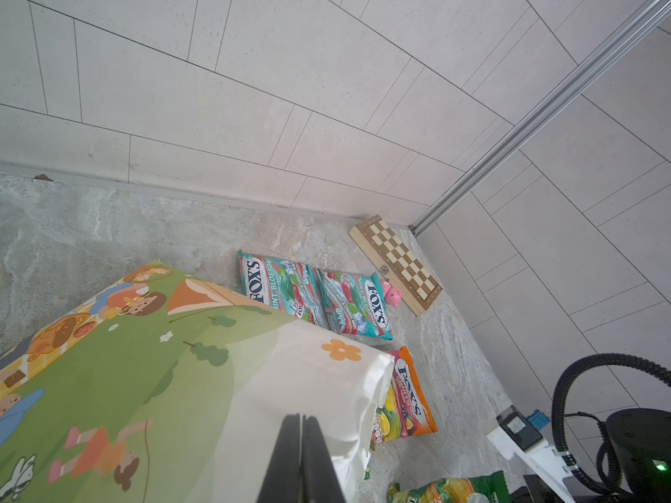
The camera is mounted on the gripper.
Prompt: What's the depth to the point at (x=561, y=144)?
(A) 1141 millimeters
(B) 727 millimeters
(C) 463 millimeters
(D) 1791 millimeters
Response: (B)

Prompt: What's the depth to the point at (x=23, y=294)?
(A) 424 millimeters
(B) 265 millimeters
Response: (B)

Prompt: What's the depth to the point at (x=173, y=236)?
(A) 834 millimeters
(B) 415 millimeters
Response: (B)

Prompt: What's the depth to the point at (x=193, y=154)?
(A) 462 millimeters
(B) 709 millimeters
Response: (A)

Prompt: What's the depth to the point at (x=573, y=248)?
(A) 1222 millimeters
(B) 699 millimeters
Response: (B)

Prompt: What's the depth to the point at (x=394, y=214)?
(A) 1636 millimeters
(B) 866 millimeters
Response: (B)

